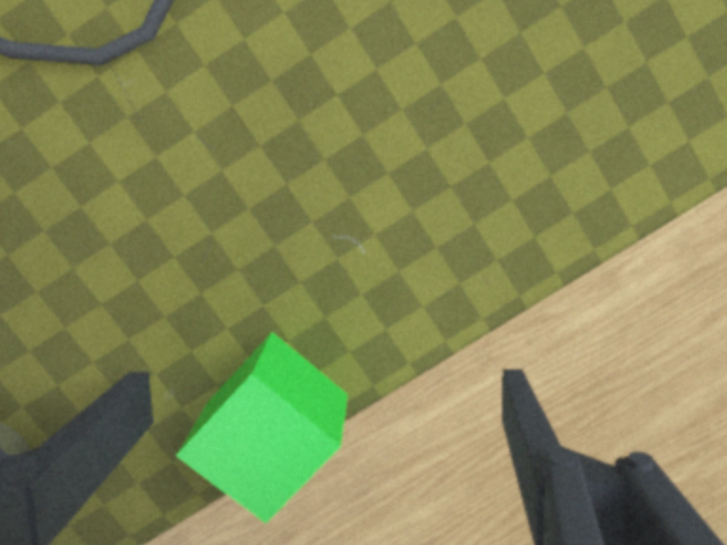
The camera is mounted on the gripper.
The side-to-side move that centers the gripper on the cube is 0.012m left.
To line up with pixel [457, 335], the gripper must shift right.
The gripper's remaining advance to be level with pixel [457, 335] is 0.017m.
